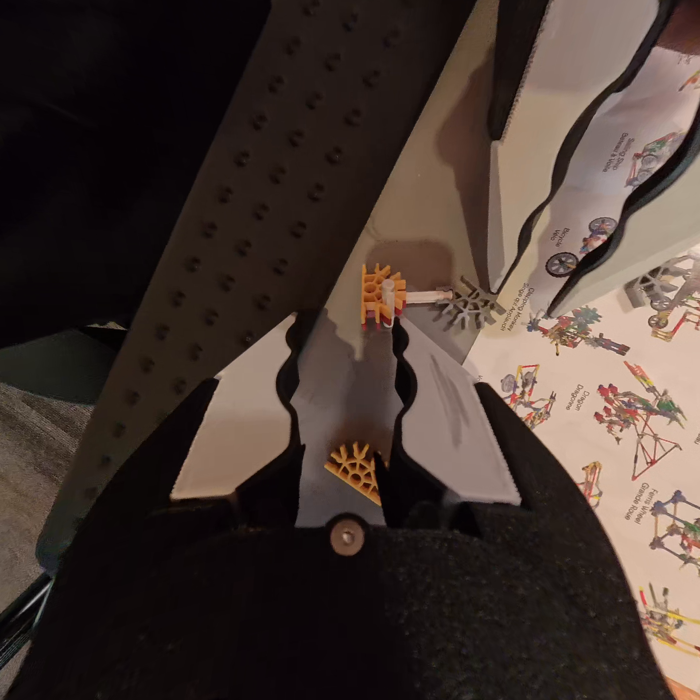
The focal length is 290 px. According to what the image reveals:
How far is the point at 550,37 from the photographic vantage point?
79mm

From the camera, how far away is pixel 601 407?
0.142 meters

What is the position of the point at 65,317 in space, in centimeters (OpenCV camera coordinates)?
(-17.0, -1.9, 17.6)

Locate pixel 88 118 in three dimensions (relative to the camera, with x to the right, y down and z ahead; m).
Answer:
(-0.126, -0.112, 0.142)

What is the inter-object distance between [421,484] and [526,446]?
28mm

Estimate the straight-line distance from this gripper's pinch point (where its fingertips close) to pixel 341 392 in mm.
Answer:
45

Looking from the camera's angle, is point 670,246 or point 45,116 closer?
point 670,246

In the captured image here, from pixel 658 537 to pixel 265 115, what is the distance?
0.928ft

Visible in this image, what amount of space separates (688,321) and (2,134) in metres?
0.310

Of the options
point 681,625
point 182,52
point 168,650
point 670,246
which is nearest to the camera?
point 168,650

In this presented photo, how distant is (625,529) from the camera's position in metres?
0.135

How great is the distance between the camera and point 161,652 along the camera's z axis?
39 millimetres

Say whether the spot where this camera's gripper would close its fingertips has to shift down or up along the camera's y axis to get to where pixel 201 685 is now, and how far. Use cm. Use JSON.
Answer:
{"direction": "down", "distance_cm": 5.7}

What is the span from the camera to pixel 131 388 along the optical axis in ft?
0.567

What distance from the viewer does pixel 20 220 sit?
136 mm

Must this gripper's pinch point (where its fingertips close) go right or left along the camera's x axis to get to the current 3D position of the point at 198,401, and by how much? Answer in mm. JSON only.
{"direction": "left", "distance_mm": 44}

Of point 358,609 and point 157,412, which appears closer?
point 358,609

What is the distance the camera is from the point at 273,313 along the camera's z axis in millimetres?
161

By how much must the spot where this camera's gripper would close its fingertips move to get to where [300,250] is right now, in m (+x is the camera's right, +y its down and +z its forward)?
(-0.027, -0.039, 0.006)

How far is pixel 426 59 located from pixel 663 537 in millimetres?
258

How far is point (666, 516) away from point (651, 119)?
0.617 feet

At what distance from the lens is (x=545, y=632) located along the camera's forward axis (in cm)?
4.1

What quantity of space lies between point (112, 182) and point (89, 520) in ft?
0.584

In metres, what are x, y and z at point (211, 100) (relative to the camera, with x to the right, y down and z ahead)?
(-0.089, -0.160, 0.188)

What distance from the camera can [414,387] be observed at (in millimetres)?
93

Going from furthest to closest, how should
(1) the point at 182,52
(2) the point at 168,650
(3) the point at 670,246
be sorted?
(1) the point at 182,52, (3) the point at 670,246, (2) the point at 168,650

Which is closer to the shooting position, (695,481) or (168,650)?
(168,650)
